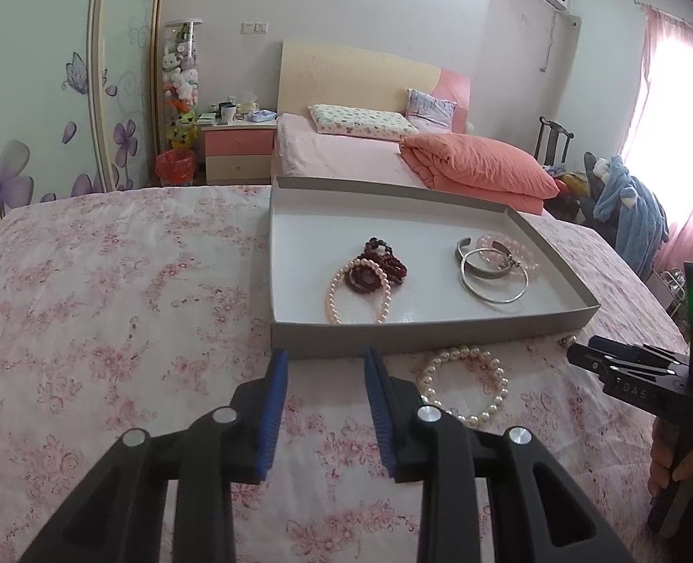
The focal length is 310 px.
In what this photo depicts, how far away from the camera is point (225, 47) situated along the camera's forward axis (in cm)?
146.9

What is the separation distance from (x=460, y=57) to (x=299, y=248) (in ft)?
8.34

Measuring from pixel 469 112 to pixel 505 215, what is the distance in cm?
239.6

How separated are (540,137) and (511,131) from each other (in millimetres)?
455

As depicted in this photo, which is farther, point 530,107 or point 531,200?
point 530,107

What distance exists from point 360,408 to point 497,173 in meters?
1.28

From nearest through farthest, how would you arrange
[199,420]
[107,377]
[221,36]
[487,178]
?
[199,420]
[107,377]
[487,178]
[221,36]

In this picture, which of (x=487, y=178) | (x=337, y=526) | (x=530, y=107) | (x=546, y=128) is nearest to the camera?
(x=337, y=526)

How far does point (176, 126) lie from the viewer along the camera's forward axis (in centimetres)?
157.0

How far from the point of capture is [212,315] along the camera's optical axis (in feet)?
0.66

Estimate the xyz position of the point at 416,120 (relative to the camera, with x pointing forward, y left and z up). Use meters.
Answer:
(1.922, -0.513, 1.137)

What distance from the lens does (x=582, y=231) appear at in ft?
1.69

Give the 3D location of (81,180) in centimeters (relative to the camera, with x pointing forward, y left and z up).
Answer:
(87.5, 110.4, 43.2)

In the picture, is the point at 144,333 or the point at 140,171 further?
the point at 140,171

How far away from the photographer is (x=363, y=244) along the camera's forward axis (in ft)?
0.97

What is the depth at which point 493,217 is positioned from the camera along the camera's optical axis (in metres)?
0.39

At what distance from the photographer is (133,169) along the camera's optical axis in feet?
4.59

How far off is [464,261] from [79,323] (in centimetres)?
34.7

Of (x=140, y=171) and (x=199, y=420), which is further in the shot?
(x=140, y=171)

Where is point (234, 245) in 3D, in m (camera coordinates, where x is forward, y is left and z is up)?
(0.264, 0.101, 0.033)

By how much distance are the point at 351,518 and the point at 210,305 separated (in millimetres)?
167

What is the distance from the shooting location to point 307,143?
1.44m

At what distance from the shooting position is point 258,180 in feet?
6.03
